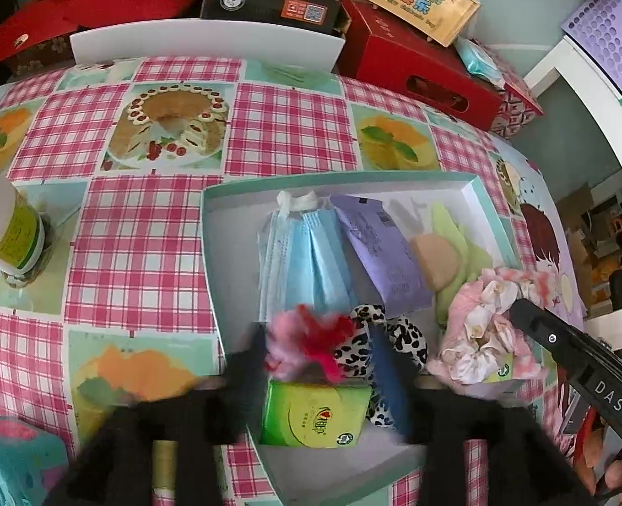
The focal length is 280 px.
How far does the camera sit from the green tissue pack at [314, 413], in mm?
149mm
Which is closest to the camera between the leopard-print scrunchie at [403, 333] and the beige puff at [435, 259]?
the leopard-print scrunchie
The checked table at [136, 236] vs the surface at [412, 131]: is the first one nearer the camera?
yes
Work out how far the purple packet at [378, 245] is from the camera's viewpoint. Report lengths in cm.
20.3cm
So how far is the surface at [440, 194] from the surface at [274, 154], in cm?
18.2cm
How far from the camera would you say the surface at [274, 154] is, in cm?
23.9cm
